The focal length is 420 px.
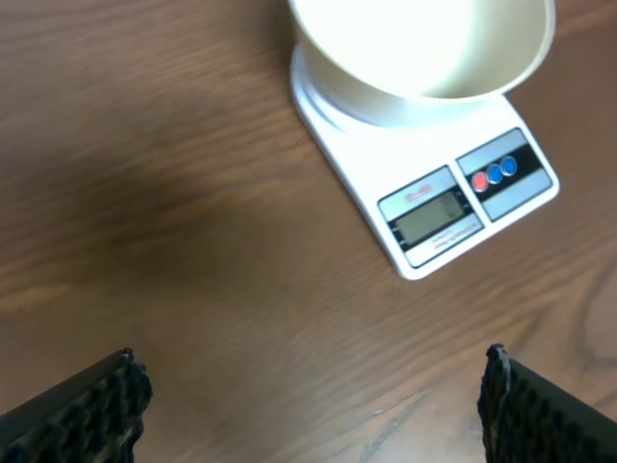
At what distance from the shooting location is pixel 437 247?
295 mm

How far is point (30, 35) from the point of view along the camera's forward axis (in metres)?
0.336

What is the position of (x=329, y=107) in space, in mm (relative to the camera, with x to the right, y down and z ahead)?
(15, -85, 288)

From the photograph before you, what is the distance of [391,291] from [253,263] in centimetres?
9.9

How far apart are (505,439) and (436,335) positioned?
0.208 m

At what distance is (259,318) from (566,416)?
23.0 cm

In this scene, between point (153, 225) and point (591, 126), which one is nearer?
point (153, 225)

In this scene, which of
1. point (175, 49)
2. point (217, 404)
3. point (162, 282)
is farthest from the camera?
point (175, 49)

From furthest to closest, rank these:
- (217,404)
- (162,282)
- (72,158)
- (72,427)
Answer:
(72,158) > (162,282) > (217,404) > (72,427)

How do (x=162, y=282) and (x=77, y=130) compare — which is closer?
(x=162, y=282)

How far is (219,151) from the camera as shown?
0.319 metres

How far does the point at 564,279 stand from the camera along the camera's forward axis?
312 millimetres

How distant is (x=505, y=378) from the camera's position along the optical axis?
0.088m

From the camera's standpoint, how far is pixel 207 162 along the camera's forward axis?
1.034ft

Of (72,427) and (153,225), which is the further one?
(153,225)

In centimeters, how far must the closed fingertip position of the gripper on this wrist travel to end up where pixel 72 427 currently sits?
4.8

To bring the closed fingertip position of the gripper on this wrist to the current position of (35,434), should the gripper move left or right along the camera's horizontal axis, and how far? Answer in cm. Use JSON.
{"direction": "left", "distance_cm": 4.2}

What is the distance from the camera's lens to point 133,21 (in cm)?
34.9

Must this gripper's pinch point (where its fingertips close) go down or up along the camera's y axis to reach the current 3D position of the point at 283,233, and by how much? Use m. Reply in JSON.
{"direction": "up", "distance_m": 0.032}

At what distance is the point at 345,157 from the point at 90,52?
22.3 centimetres

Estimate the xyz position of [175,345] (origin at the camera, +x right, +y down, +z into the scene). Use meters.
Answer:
(-0.086, 0.074, 0.273)

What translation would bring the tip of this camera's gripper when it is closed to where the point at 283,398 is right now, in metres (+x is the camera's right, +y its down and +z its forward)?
(-0.017, 0.073, 0.174)

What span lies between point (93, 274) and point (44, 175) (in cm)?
8.4

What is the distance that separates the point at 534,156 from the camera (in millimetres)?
322

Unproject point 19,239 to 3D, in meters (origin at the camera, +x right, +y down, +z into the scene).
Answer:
(-0.195, 0.006, 0.285)

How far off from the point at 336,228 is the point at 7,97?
267 mm

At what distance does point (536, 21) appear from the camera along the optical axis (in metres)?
0.254
